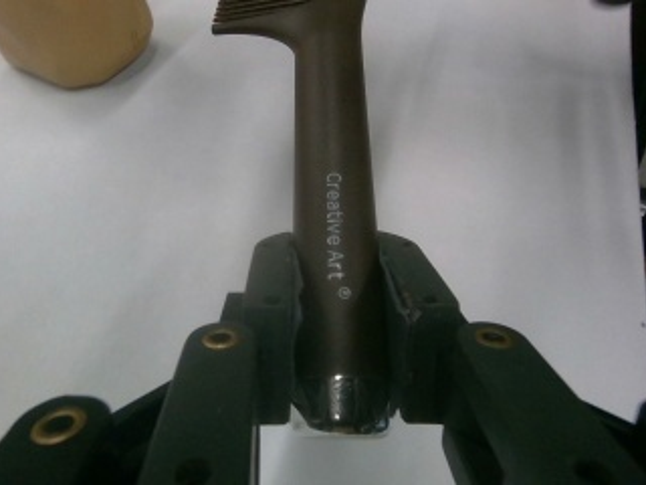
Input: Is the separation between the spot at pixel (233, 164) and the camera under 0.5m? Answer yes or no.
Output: yes
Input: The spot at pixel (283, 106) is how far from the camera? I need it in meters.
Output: 0.253m
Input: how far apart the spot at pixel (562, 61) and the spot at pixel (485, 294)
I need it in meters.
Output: 0.231m
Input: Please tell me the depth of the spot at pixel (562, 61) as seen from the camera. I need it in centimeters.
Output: 33.4cm
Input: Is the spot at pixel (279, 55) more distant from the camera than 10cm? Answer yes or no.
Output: yes
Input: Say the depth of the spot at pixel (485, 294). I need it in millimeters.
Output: 199mm
